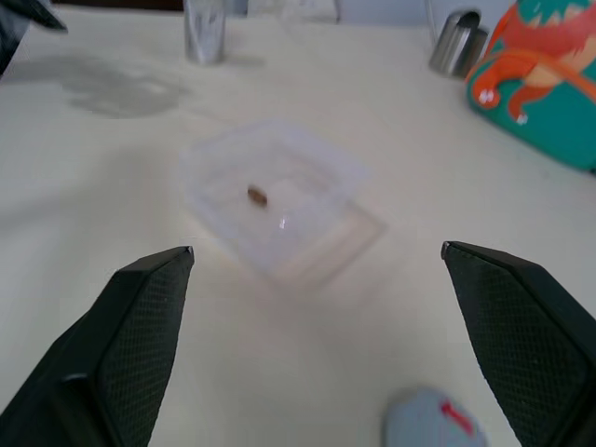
Prompt: What's the distance from my viewpoint to point (200, 101)? Report lengths in centimeters.
Response: 43.9 centimeters.

Prompt: Let me check the distance from point (222, 16) to point (182, 281). Report lengths in centimeters.
Response: 48.2 centimeters.

Prompt: Is it the case that point (217, 64) is closer to the camera than point (182, 281)? Yes or no?
Response: No.

Prompt: How far away does point (313, 190) sit from the point where this was shot? Report lengths in centimeters.
Response: 33.0 centimeters.

Prompt: In terms of distance from the camera, does point (509, 394) exceed point (222, 16)? Yes or no?
Response: No.

